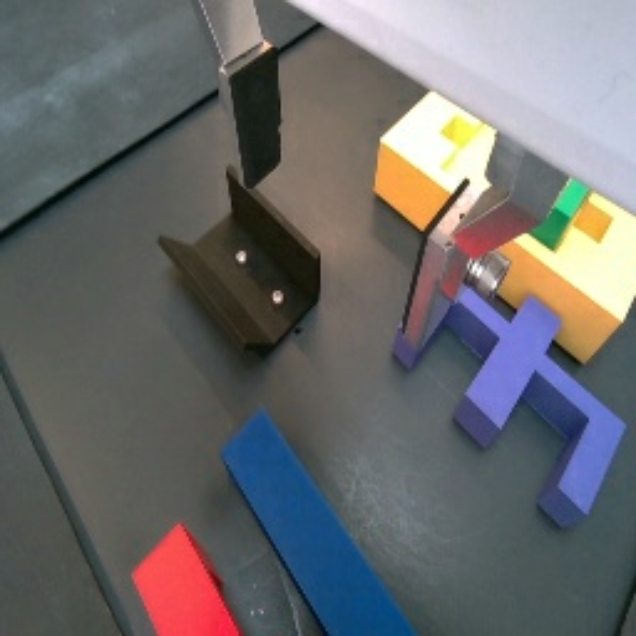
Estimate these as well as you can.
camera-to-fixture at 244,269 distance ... 368 millimeters
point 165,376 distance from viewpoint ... 326 millimeters
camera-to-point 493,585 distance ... 261 millimeters
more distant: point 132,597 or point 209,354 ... point 209,354
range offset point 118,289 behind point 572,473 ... 101 millimeters
